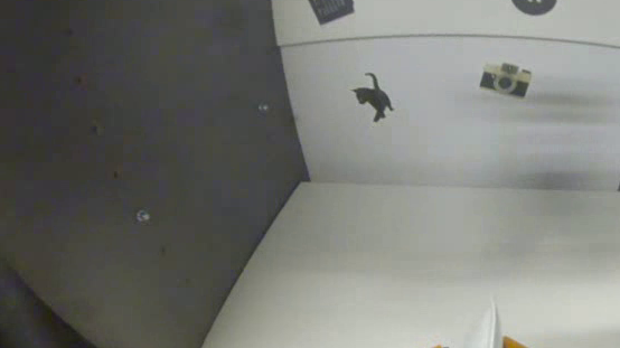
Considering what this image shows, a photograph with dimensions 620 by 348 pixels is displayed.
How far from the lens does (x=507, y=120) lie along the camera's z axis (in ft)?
0.968

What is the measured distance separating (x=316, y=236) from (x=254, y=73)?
169mm

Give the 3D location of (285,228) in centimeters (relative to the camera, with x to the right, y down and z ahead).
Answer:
(-2.3, 5.5, 33.1)

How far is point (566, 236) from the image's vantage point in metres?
0.233

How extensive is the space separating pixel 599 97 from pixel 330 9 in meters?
0.262

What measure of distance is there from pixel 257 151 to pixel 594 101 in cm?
30.6

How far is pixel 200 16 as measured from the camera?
0.770 ft

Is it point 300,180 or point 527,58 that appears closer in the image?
point 527,58

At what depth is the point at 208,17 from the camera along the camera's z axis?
0.243 metres

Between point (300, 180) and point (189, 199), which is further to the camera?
point (300, 180)

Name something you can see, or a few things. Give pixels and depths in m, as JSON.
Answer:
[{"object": "cabinet floor", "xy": [442, 269], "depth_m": 0.242}]

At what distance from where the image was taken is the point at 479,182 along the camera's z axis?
0.339 m

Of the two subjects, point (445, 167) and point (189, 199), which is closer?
point (189, 199)

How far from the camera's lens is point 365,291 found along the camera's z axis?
244mm

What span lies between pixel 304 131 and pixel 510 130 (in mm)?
209

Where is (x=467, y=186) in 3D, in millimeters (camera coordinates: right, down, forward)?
(158, 14, 346)

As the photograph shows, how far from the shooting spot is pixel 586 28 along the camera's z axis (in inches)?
8.62

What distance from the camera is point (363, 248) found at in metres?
0.282
